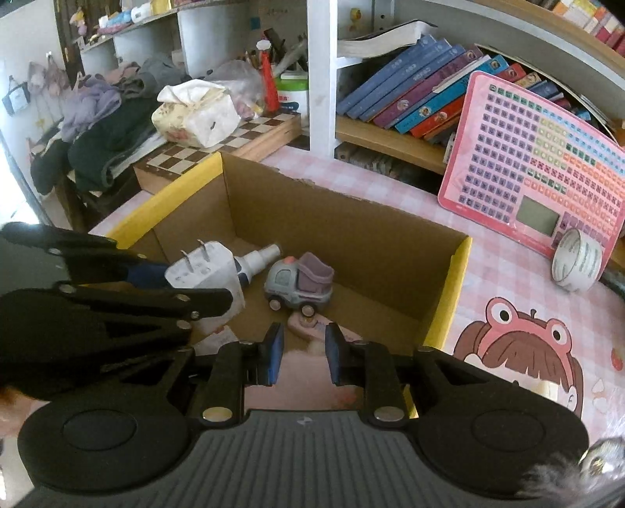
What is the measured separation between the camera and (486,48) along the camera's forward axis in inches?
11.07

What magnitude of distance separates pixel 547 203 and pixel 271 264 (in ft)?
1.280

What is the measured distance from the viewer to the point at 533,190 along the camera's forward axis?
307mm

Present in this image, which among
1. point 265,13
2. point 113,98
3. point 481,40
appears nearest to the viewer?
point 481,40

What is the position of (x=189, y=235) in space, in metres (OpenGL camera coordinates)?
(-0.111, 0.026, -0.273)

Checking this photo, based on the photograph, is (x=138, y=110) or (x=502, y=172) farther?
(x=138, y=110)

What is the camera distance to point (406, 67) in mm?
375

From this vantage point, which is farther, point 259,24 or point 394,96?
point 259,24

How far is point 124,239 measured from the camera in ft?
0.669

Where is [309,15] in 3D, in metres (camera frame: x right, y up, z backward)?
(0.010, 0.355, -0.312)

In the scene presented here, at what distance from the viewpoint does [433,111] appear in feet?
1.304

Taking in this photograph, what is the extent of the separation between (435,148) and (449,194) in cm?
11.0

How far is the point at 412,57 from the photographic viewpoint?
359 mm

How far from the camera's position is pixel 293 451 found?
4.6 centimetres

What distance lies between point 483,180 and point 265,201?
11.89 inches

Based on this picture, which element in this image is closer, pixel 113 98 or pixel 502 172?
pixel 502 172

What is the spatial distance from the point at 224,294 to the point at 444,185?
344mm

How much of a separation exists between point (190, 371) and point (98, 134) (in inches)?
23.22

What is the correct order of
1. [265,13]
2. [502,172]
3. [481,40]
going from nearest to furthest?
[502,172] → [481,40] → [265,13]

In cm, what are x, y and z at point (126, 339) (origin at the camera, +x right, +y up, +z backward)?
(-6.4, -2.8, -9.0)

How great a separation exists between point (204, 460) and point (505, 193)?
17.25 inches

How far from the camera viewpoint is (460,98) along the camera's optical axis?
14.10 inches

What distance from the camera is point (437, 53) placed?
1.087 ft
